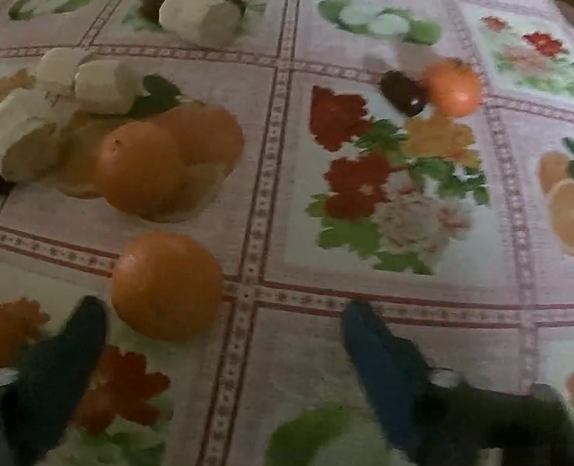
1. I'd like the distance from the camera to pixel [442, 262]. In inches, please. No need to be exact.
6 in.
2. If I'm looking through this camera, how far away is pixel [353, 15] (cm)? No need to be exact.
21 cm.
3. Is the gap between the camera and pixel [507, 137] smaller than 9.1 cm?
No.
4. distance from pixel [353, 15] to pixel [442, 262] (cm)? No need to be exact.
17 cm.
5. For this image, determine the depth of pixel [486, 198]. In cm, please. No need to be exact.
16 cm.
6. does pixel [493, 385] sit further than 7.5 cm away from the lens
Yes.
